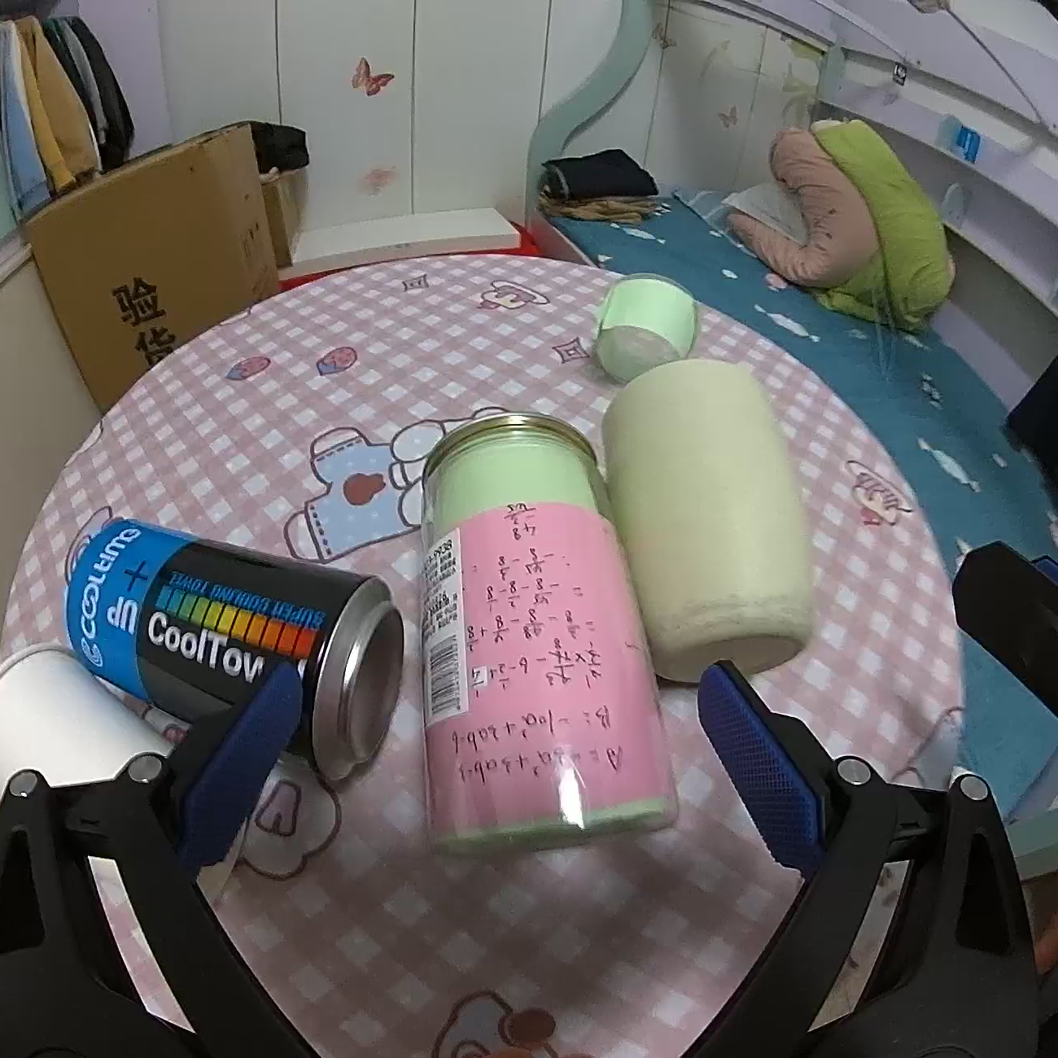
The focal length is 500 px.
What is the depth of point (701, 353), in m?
0.324
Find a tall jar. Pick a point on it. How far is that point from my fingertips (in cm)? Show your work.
Where the fingertips would meet: at (500, 654), depth ≈ 13.1 cm
Tall jar: at (542, 725), depth ≈ 10.6 cm
Ahead = object depth - fingertip depth = 10.6 - 13.1 = -2.5 cm
Right of the fingertips ≈ 1.0 cm
Down from the fingertips ≈ 1.1 cm
Distance = sqrt(ahead^2 + right^2 + down^2) = sqrt((-2.5)^2 + 1.0^2 + 1.1^2) = 2.9 cm
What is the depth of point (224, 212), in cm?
67.3
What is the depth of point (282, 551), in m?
0.213
